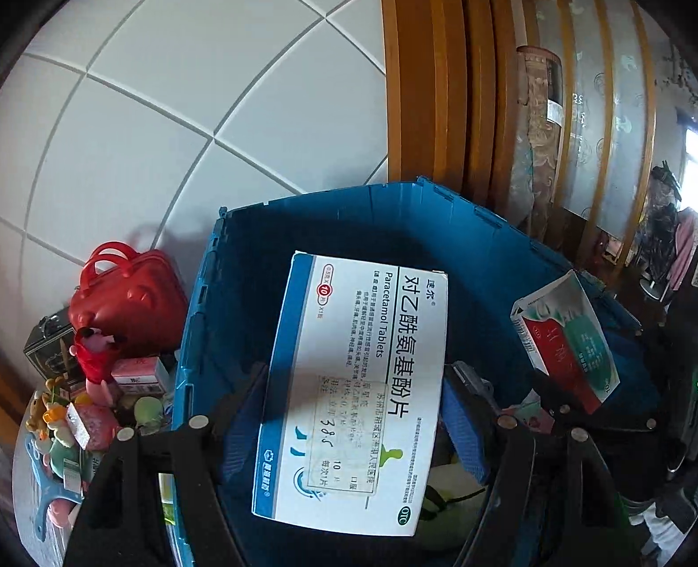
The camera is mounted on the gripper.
Query: How far is the paracetamol box at pixel (356, 386) from the spot at pixel (484, 144)?
a: 1.713 m b: 0.837 m c: 1.197 m
Result: b
Query: Identify the one closer to the camera: the spot at pixel (260, 168) or the paracetamol box at pixel (356, 386).
a: the spot at pixel (260, 168) b: the paracetamol box at pixel (356, 386)
Result: b
Query: what depth is the spot at pixel (351, 375) at
a: 0.098 m b: 0.166 m
Result: a
